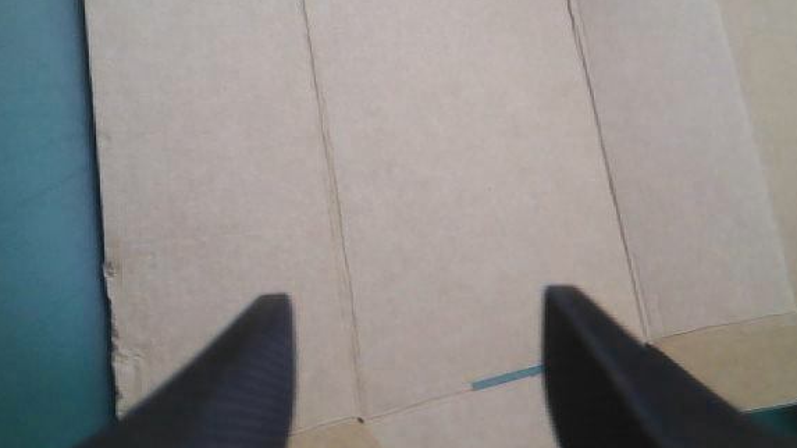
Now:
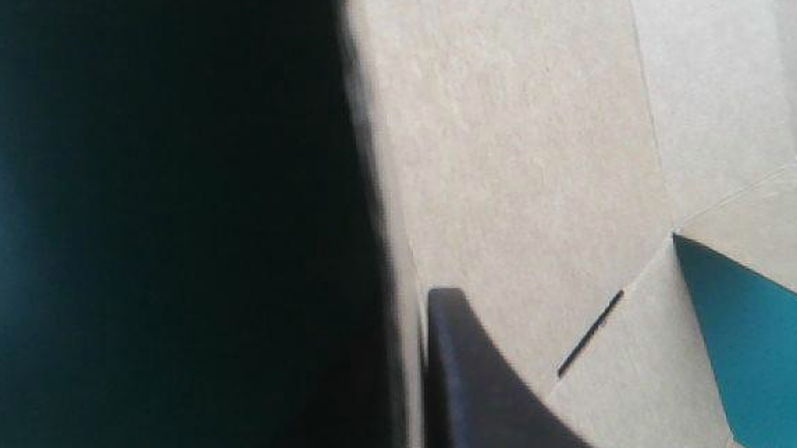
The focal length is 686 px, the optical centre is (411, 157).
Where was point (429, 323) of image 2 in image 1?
on the gripper
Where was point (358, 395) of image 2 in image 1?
on the gripper
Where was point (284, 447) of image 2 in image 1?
on the gripper
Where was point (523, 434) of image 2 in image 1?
on the gripper
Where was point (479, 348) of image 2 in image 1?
on the gripper
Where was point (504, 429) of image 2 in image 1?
on the gripper
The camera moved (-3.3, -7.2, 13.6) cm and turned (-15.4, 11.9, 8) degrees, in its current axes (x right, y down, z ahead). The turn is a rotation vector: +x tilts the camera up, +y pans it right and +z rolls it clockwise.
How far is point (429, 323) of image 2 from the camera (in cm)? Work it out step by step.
In image 1: it moves with the camera, so can't triangulate
Depth ≈ 10.3 cm
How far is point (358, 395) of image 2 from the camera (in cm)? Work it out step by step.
In image 1: it moves with the camera, so can't triangulate
Depth ≈ 8.3 cm
